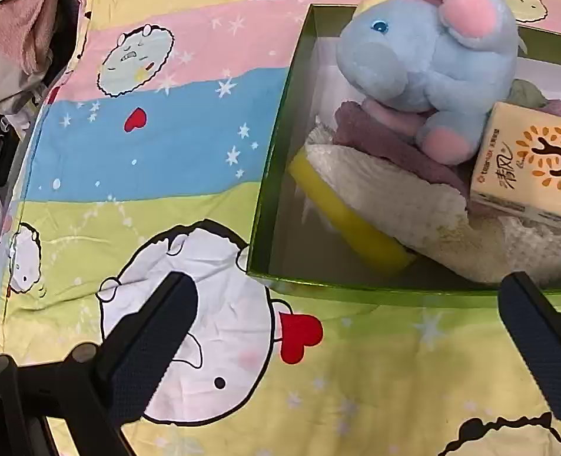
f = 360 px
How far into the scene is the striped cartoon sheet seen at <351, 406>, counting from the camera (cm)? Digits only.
21.3
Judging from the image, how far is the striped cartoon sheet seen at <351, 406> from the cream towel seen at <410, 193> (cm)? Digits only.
14.6
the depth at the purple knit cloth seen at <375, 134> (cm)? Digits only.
17.6
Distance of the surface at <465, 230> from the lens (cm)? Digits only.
13.9
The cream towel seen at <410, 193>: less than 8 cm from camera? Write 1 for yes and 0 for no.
0
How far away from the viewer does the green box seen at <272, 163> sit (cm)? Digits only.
19.7
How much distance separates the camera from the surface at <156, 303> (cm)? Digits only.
9.5
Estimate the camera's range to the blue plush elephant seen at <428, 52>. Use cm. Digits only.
14.9
